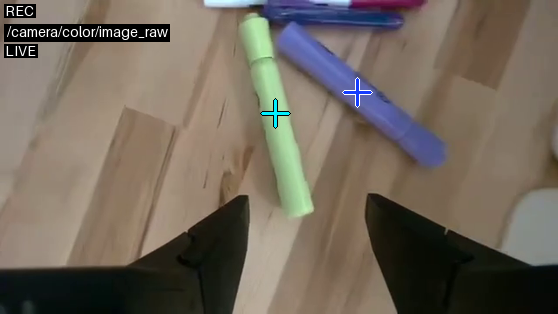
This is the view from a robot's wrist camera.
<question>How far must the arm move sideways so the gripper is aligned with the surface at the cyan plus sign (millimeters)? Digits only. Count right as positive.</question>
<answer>-16</answer>
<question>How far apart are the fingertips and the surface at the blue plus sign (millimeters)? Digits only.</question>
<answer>85</answer>
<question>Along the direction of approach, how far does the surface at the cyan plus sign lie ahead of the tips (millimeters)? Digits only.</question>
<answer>67</answer>
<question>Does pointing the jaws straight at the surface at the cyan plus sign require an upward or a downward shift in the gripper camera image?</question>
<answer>up</answer>
